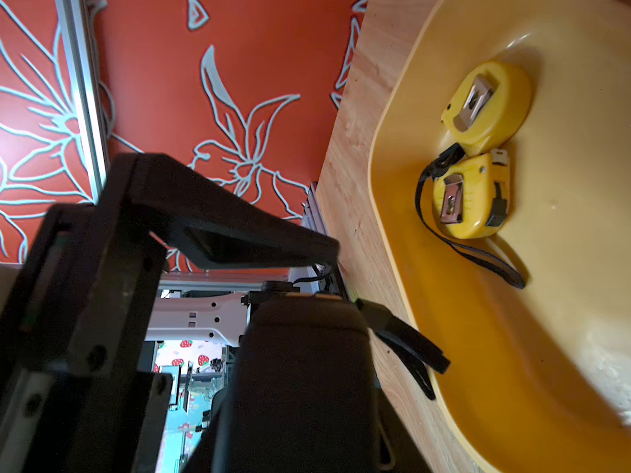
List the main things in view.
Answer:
Two tape measures, a yellow tray, a wooden surface, a black gripper, a red floral panel
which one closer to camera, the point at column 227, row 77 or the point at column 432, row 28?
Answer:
point at column 432, row 28
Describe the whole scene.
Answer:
A yellow tray sits on a wood-grain surface, with two yellow tape measures lying close together inside it. Parts of a black gripper take up much of the foreground. Behind it are a red panel with pale flower outlines and part of a white robot arm or similar machine.
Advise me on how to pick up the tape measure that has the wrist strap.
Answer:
Grip it by the sides of its case and keep the loose black strap clear of the gripper's fingers.
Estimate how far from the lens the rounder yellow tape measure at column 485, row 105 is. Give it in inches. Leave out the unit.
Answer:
8.1
